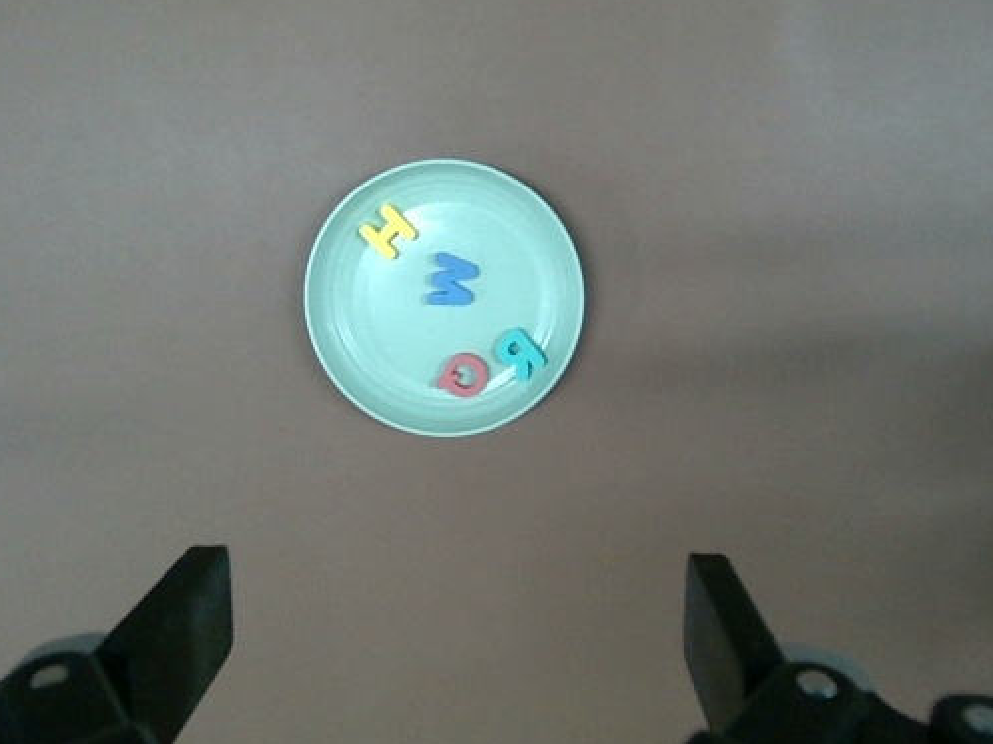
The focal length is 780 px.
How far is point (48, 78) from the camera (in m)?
0.548
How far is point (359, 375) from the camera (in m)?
0.563
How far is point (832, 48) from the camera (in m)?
0.550
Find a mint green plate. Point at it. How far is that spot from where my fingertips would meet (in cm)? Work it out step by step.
Where the fingertips would meet: at (460, 592), depth ≈ 16.4 cm
Mint green plate: at (359, 348), depth ≈ 56.5 cm
Forward = object depth - fingertip depth = 56.5 - 16.4 = 40.1 cm
Right of the fingertips ≈ -9.8 cm
Down from the fingertips ≈ -2.7 cm
Distance = √(forward² + right² + down²) = √(40.1² + (-9.8)² + (-2.7)²) = 41.4 cm
